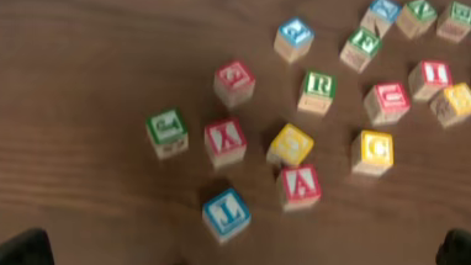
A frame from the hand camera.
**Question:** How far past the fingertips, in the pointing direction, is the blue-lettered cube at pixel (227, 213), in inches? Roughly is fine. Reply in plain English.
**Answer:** The forward distance from the fingertips along the approach axis to the blue-lettered cube at pixel (227, 213) is 7 inches.

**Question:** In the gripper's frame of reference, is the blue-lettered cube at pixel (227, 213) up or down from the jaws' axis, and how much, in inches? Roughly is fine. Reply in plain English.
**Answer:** The up/down offset of the blue-lettered cube at pixel (227, 213) from the tool axis, in gripper coordinates, is 6 inches down.

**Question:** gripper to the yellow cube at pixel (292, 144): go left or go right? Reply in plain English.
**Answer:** From the hand's current position, the yellow cube at pixel (292, 144) is to the right.

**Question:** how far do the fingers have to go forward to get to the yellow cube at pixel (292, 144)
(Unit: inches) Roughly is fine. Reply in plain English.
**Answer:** For the fingertips to be even with the yellow cube at pixel (292, 144), the arm must advance 10 inches.

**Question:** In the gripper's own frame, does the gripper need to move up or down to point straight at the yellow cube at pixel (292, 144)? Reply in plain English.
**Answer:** In the gripper's frame, the vertical direction toward the yellow cube at pixel (292, 144) is down.

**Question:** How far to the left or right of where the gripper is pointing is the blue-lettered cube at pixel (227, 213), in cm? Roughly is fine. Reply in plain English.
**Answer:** The lateral shift required before the jaws line up with the blue-lettered cube at pixel (227, 213) is 1 centimetre to the left.

